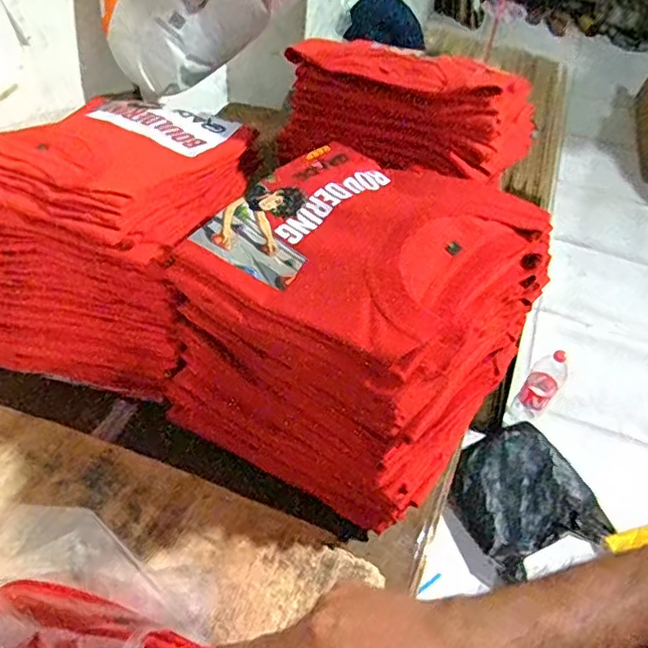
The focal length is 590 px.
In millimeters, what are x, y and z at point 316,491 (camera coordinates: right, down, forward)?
(-8, 181, 633)

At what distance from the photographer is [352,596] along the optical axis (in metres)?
0.359

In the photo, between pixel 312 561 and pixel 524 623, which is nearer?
pixel 524 623

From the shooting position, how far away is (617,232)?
90.56 inches

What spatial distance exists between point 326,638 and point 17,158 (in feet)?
1.718

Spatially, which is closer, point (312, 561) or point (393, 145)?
point (312, 561)

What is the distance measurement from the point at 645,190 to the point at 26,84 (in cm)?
252.7

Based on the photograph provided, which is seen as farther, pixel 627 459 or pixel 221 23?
pixel 627 459

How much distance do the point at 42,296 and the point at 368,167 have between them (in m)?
0.383

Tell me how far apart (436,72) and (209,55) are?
0.322 metres

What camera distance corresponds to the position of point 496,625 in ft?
1.114

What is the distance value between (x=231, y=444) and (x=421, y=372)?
31.9 cm

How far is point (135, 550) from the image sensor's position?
589mm

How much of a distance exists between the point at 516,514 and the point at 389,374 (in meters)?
1.209

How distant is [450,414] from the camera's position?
22.67 inches

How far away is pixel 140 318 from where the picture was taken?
2.097ft

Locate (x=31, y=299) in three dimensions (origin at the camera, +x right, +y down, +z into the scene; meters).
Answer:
(-0.323, -0.027, 0.647)

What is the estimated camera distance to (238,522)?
0.631 m

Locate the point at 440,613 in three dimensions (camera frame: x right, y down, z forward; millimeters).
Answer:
(70, 173, 350)

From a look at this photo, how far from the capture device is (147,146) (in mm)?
674

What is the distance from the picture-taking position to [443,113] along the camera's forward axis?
63.4 centimetres

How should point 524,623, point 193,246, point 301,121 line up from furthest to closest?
1. point 301,121
2. point 193,246
3. point 524,623

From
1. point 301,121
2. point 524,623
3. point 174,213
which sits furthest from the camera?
point 301,121
